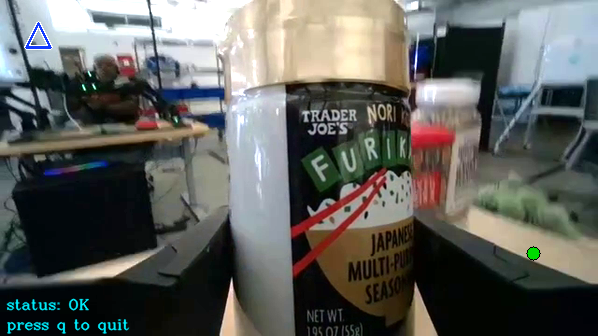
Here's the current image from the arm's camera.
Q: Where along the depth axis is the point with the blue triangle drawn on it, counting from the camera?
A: Roughly 3.394 metres.
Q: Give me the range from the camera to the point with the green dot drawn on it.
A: It's about 0.199 metres away.
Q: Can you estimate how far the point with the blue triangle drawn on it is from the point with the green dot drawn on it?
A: 4.746 metres or so.
